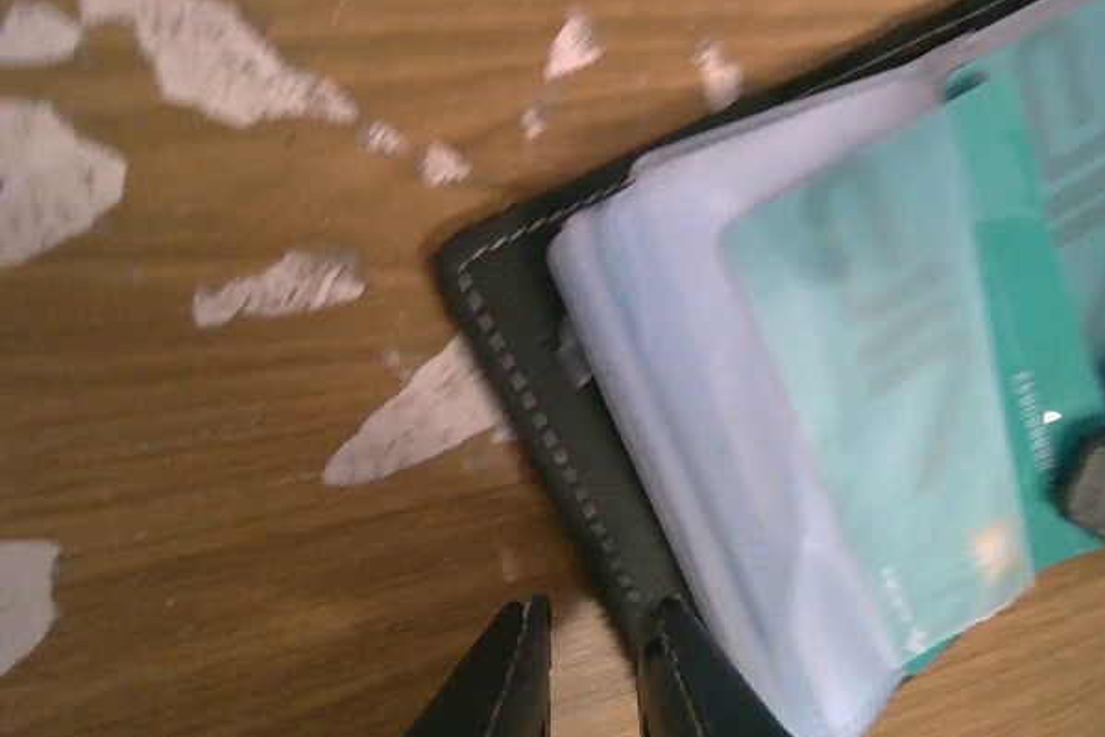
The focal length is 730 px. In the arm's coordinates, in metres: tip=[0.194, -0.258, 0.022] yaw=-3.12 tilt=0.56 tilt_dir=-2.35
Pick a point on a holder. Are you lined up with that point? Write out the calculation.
Holder: at (529, 348)
Spot straight below the gripper: (559, 616)
Gap right in the picture: about -0.006 m
Gap up in the picture: about 0.039 m
Picture right, in the arm's axes = (cos(yaw), sin(yaw)) = (cos(-3.12), sin(-3.12)) = (-1.000, -0.022)
Picture up, in the arm's axes = (-sin(yaw), cos(yaw)) = (0.022, -1.000)
Move = gap right * picture right + gap up * picture up = -0.006 * (-1.000, -0.022) + 0.039 * (0.022, -1.000) = (0.007, -0.039) m
New position = tip + move = (0.194, -0.258) + (0.007, -0.039) = (0.201, -0.297) m
Distance to move = sqrt(0.007^2 + (-0.039)^2) = 0.040 m
Lined up (within 0.02 m)? 0.040 >= 0.02, so no
